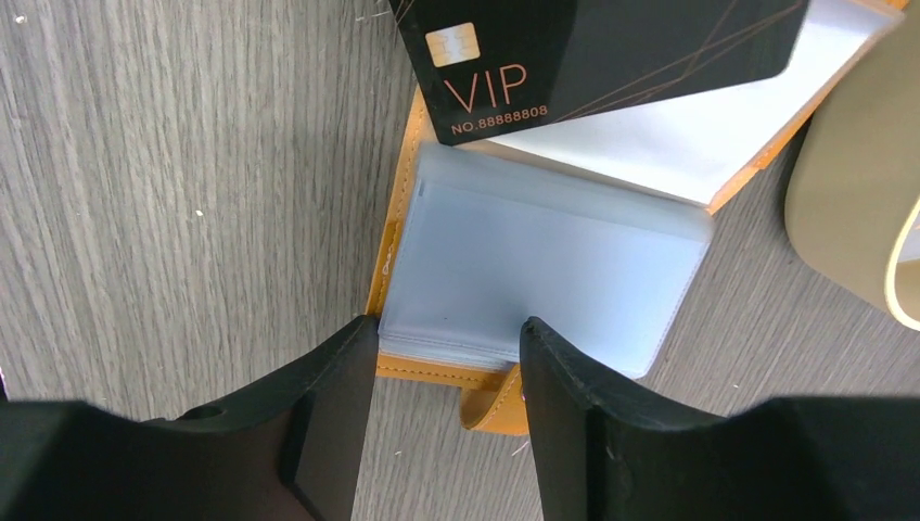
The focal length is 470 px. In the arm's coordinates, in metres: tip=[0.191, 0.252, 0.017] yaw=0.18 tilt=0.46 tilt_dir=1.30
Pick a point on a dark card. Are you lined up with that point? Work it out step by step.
Dark card: at (525, 64)
Spot straight below the gripper: (444, 323)
Error right in the image ≈ 0.017 m
Error up in the image ≈ 0.076 m
Image right, in the arm's axes = (cos(yaw), sin(yaw)) = (cos(0.18), sin(0.18)) = (0.984, 0.179)
Image up, in the arm's axes = (-sin(yaw), cos(yaw)) = (-0.179, 0.984)
Move = error right * image right + error up * image up = 0.017 * (0.984, 0.179) + 0.076 * (-0.179, 0.984) = (0.003, 0.078) m
New position = tip + move = (0.191, 0.252) + (0.003, 0.078) = (0.194, 0.330) m
Length of the move = sqrt(0.003^2 + 0.078^2) = 0.078 m
Lined up (within 0.02 m)? 0.078 >= 0.02, so no
